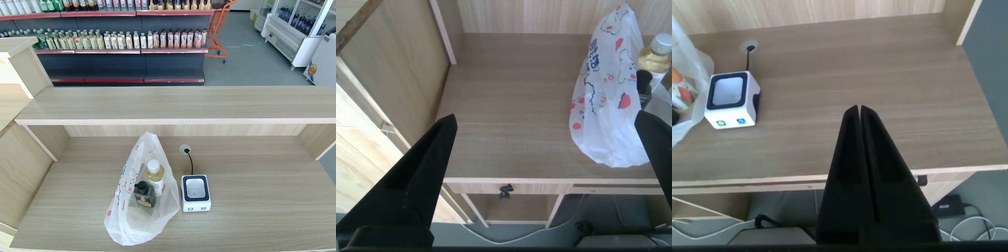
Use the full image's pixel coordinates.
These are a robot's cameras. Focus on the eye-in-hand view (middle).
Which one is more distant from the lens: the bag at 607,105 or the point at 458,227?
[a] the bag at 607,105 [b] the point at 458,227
b
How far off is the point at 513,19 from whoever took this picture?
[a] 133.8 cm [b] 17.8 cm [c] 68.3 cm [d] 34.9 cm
c
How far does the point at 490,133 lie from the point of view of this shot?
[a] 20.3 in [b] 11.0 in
a
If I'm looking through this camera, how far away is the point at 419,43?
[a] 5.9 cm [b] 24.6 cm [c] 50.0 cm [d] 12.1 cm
c
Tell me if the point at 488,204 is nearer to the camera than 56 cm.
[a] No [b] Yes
a
